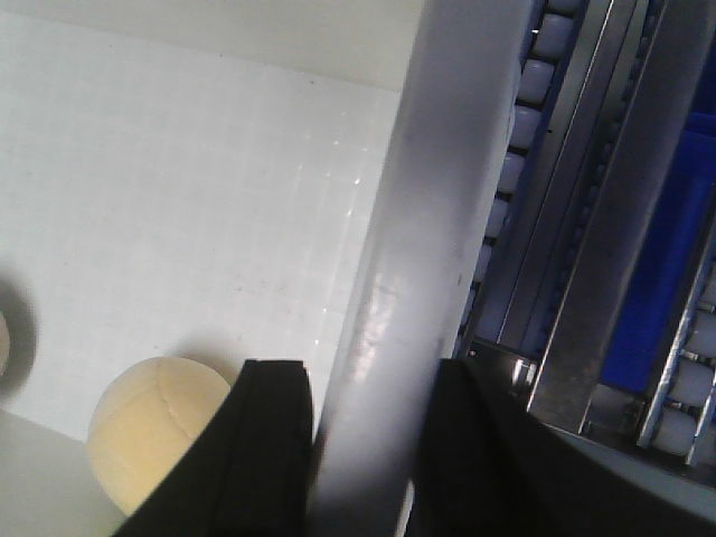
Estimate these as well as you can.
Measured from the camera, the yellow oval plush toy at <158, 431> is 0.251 meters away.
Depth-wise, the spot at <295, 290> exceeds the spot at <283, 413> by 0.228 meters.
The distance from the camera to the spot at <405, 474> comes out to 0.094 meters.
